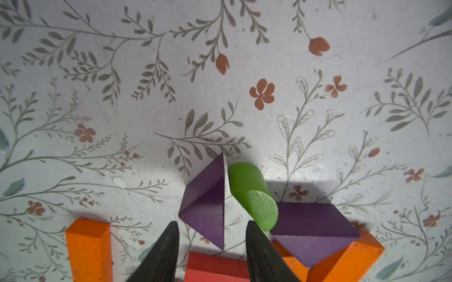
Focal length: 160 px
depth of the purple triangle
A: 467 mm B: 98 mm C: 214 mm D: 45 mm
B
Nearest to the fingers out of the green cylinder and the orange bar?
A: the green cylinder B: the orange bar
A
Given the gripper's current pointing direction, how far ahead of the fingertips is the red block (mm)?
16 mm
